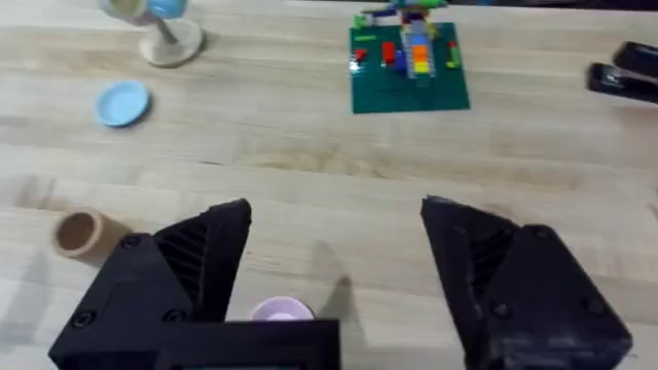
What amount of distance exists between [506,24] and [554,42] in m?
0.075

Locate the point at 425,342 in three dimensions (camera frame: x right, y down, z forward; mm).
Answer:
(96, 171, 394)

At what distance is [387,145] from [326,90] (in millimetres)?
124

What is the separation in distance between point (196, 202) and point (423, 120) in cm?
31.7

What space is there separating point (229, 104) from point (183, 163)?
0.356ft

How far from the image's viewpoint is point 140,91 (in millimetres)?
554

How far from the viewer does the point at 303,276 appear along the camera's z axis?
43.3 cm

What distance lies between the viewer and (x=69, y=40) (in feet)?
2.044

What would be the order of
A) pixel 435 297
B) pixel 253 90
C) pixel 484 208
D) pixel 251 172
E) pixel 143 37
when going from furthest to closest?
pixel 143 37 → pixel 253 90 → pixel 251 172 → pixel 484 208 → pixel 435 297

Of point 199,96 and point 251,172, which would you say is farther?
point 199,96

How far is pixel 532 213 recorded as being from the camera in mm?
444

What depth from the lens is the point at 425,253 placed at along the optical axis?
0.433m

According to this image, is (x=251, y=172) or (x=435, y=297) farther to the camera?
(x=251, y=172)

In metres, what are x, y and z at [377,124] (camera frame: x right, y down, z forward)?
(0.060, -0.075, 0.511)

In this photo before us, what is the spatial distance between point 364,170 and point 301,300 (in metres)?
0.178

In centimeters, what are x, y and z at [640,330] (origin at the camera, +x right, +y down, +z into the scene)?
(31.3, 15.4, 38.3)

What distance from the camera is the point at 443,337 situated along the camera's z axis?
15.56 inches

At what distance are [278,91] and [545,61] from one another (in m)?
0.387

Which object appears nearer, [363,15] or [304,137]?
[304,137]

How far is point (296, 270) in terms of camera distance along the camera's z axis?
0.436 metres

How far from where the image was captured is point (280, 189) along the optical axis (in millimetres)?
481

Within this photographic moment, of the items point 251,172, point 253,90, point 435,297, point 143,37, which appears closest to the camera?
point 435,297

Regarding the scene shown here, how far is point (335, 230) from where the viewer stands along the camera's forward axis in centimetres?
45.3
